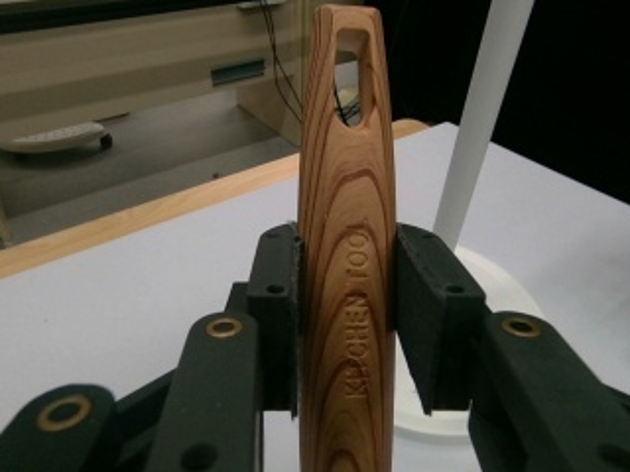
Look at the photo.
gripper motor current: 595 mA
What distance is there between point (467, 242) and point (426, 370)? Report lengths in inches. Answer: 15.5 inches.
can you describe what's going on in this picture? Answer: a black gripper is holding a wooden handle marked "kitchen tool" upright between its fingers. behind it is a white tabletop with a wooden edge, and a white pole on a round base stands on the right. further back there's beige furniture, some dark cables and a grey floor.
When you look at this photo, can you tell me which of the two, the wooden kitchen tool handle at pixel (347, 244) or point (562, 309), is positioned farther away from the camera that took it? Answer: Point (562, 309).
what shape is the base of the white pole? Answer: it's round, like a flat disc.
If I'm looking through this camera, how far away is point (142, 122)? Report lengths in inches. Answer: 84.4 inches.
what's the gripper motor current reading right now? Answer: the gripper motor current is 595 mA.
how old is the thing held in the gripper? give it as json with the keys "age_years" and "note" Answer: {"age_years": null, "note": "can't tell the age from a photo"}
